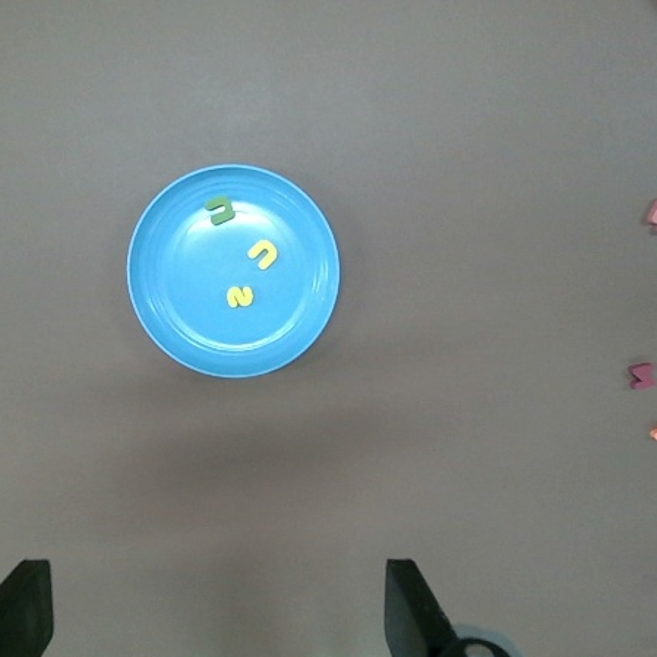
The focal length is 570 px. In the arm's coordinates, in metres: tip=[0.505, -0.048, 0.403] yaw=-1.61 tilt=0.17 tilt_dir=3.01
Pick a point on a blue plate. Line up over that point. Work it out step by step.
Blue plate: at (233, 310)
Where the gripper would land: (251, 318)
Error right in the picture ≈ -0.017 m
Error up in the picture ≈ 0.007 m
Picture right, in the arm's axes = (cos(yaw), sin(yaw)) = (cos(-1.61), sin(-1.61)) = (-0.039, -0.999)
Picture up, in the arm's axes = (-sin(yaw), cos(yaw)) = (0.999, -0.039)
Move = error right × picture right + error up × picture up = -0.017 × (-0.039, -0.999) + 0.007 × (0.999, -0.039) = (0.008, 0.017) m
Target = tip + move = (0.505, -0.048) + (0.008, 0.017) = (0.513, -0.031) m
Length of the move = √(0.008² + 0.017²) = 0.019 m
Lined up already (within 0.02 m)? 0.019 < 0.02, so yes
